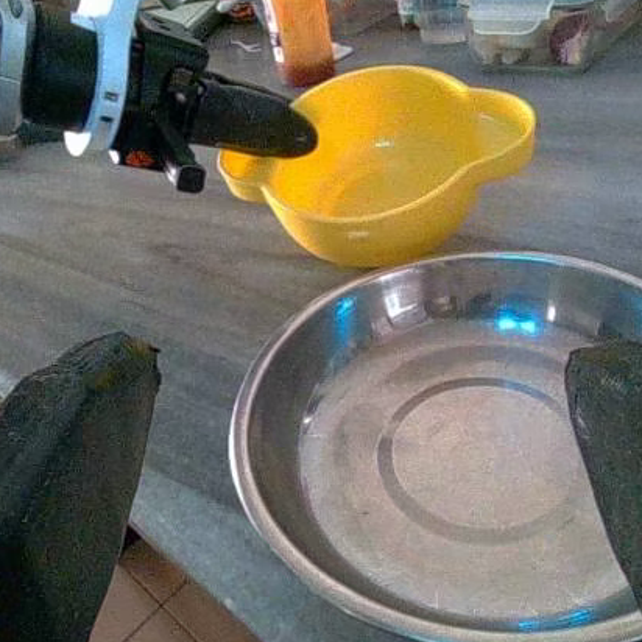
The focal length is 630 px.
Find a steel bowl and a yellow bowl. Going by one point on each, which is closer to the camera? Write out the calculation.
Steel bowl: pixel (407, 463), depth ≈ 21.2 cm
Yellow bowl: pixel (410, 137), depth ≈ 32.5 cm
Compare the depths: 21.2 < 32.5
Answer: steel bowl
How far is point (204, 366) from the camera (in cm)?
27.9
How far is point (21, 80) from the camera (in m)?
0.23
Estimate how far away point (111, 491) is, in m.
0.08
